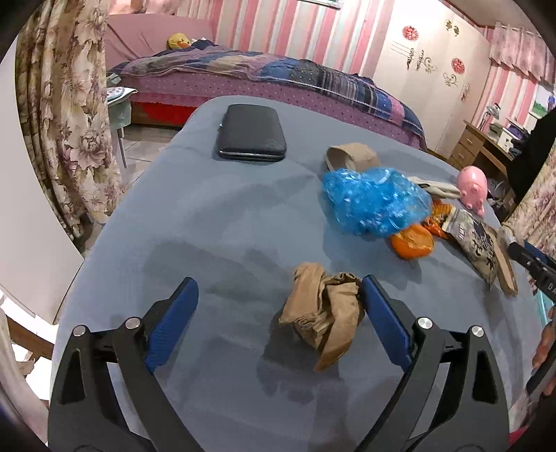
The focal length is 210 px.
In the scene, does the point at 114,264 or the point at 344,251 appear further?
the point at 344,251

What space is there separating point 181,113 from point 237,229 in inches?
52.59

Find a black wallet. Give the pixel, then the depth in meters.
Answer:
[250,134], 0.249 meters

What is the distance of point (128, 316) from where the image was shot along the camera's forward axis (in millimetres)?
97

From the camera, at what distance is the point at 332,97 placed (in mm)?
982

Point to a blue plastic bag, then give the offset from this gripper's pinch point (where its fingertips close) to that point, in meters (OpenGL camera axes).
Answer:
(375, 202), offset (0.077, 0.050, -0.025)

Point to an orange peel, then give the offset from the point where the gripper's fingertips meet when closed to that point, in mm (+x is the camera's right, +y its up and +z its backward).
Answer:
(412, 243), offset (121, 15, -34)

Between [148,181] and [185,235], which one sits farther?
[148,181]

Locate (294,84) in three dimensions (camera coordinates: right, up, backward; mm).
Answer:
(90, 719, -964)

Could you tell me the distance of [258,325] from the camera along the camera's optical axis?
0.114 m

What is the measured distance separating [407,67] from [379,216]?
269.7 cm

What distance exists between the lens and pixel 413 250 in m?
0.163

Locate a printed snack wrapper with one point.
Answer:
(476, 240)

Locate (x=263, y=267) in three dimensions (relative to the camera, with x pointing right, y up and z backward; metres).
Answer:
(-0.010, -0.031, -0.142)

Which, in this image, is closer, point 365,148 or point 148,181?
point 148,181

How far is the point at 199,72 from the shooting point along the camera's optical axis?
94.7 cm

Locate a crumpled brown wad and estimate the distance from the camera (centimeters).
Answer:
[323, 320], 9.7 centimeters

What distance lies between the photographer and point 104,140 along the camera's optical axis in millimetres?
487

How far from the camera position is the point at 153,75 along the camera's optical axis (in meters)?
0.950

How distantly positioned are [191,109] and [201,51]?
108.9 centimetres

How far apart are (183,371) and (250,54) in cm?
252.6

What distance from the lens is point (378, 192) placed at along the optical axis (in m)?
0.154
